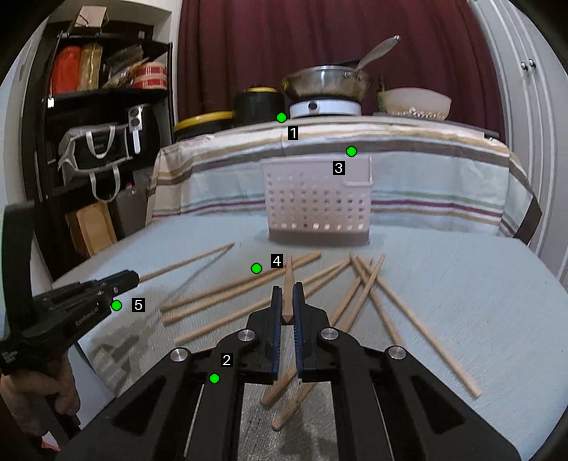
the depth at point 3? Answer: Approx. 475 millimetres
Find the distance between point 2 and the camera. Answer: Approx. 51 millimetres
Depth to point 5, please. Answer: Approx. 232 millimetres
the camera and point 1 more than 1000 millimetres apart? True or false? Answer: False
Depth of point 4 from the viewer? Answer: Approx. 312 millimetres
